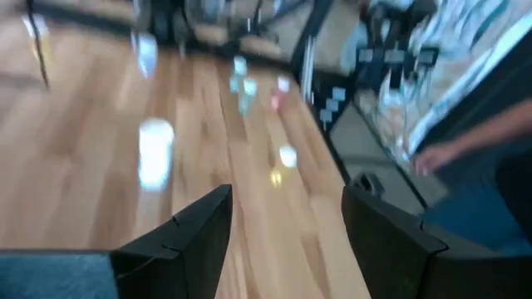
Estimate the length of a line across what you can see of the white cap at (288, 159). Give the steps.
Actual span ≈ 3.5 cm
Endpoints: (288, 145), (288, 167)
Span in the image = 167 - 145 = 22 px
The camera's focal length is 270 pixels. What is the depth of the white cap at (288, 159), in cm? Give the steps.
Depth = focal length × actual span / span in the image = 270 × 3.5 / 22 = 43.0 cm
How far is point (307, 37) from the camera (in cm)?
71.3
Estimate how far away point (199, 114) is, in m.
0.522
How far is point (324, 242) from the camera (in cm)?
41.1
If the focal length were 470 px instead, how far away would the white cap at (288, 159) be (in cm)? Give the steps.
Depth = focal length × actual span / span in the image = 470 × 3.5 / 22 = 74.8 cm
